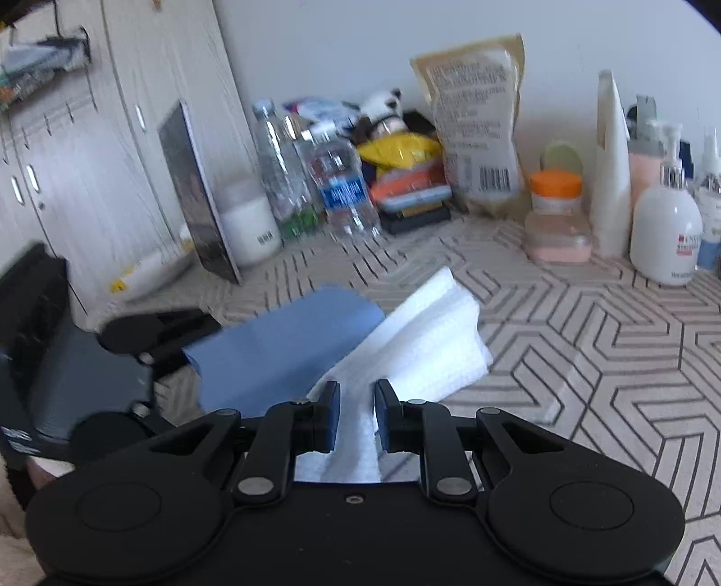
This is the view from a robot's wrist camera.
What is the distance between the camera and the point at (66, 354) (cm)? The point at (66, 354) sits about 12.2 centimeters away.
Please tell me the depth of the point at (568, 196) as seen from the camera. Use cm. Looks like 28.7 centimeters.
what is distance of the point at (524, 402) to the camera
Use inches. 6.3 inches.
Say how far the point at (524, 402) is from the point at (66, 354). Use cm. I get 24.2 centimeters.
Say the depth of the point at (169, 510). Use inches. I'd estimate 1.8 inches.
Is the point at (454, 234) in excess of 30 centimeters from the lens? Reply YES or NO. YES
